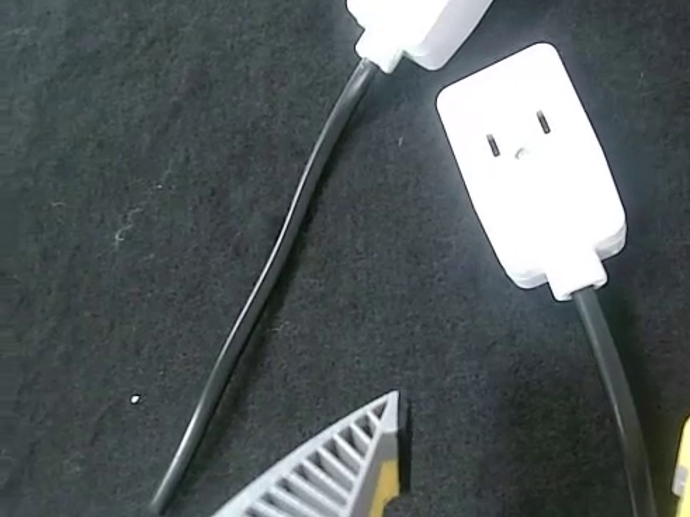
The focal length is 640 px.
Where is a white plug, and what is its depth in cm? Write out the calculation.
Location: (529, 153)
Endpoints: (476, 207), (602, 149)
Size in the image = sqrt((602 - 476)^2 + (207 - 149)^2) = 139 px
True size: about 3.0 cm
Distance from the camera = focal length * true size / size in the image = 640 * 3.0 / 139 = 13.8 cm
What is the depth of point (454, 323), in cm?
15.9
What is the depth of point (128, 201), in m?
0.199
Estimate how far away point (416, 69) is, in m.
0.178
